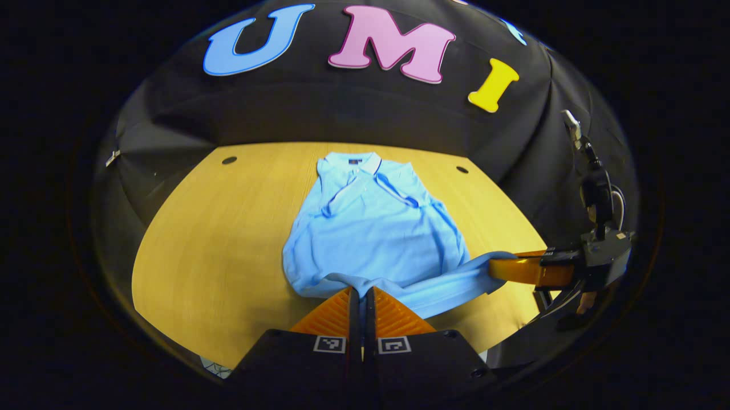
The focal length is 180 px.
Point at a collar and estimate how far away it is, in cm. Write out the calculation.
Pixel: (338, 158)
Opposite edges: (326, 156), (380, 164)
Size in pixels = sqrt((380 - 326)^2 + (164 - 156)^2) = 55 px
Actual size ≈ 15.9 cm
Depth = focal length * actual size / size in pixels = 180 * 15.9 / 55 = 52.0 cm
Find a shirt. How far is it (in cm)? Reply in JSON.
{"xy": [376, 237], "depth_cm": 31.7}
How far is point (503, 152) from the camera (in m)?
0.631
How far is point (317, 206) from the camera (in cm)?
34.8
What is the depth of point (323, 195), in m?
0.375
